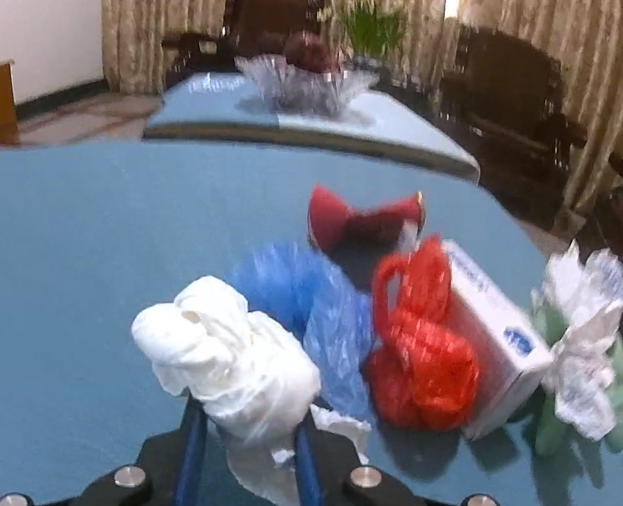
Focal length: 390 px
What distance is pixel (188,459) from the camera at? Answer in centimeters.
7.5

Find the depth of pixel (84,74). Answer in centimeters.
306.5

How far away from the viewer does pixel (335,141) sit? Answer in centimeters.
61.8

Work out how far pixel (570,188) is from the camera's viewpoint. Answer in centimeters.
240.8

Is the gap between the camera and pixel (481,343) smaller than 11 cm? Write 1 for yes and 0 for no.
0

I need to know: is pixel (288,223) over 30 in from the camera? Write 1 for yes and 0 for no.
0

